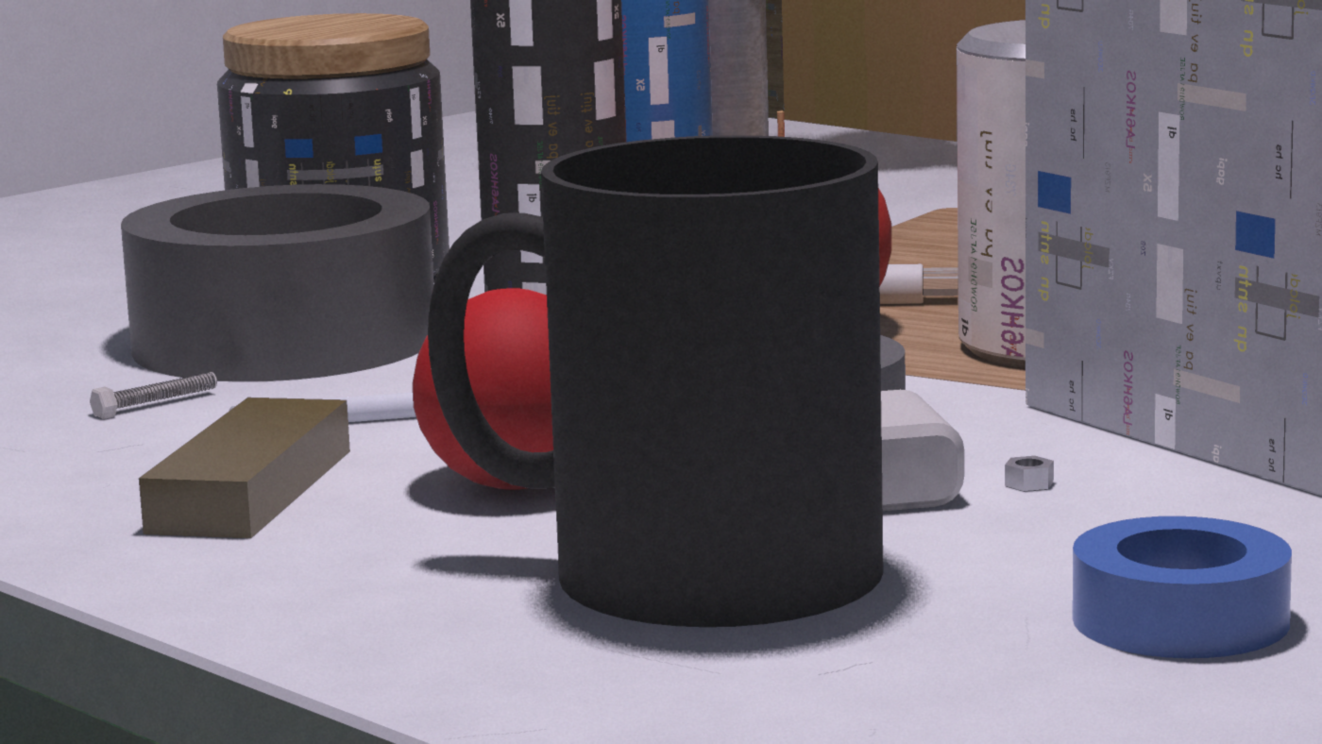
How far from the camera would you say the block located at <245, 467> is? Maybe 79.9 centimetres.
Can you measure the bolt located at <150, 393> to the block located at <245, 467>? About 14.1 centimetres, straight-line.
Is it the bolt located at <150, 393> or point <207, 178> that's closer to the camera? Going with the bolt located at <150, 393>.
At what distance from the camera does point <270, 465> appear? 80.3 centimetres or so.
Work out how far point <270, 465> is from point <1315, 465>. roughly 29.9 centimetres
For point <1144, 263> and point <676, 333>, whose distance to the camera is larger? Farther: point <1144, 263>
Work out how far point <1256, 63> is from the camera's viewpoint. Looks like 78.6 centimetres.
